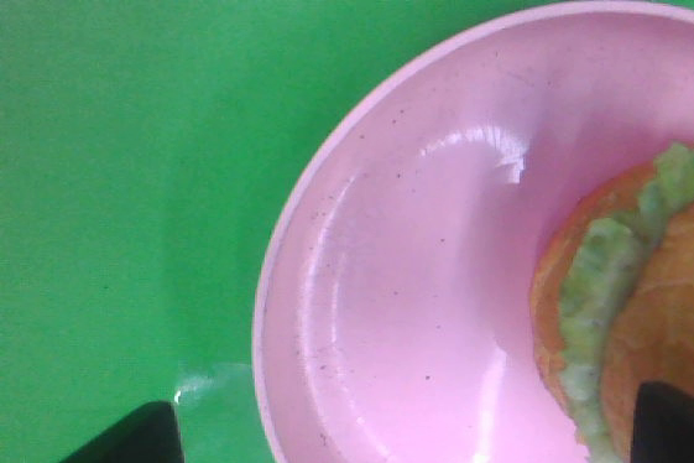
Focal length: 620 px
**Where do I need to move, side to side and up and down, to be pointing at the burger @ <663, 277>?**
right 0.067 m; up 0.016 m

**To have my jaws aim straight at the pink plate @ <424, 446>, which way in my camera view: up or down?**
down

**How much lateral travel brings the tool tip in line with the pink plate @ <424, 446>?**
right 0.012 m

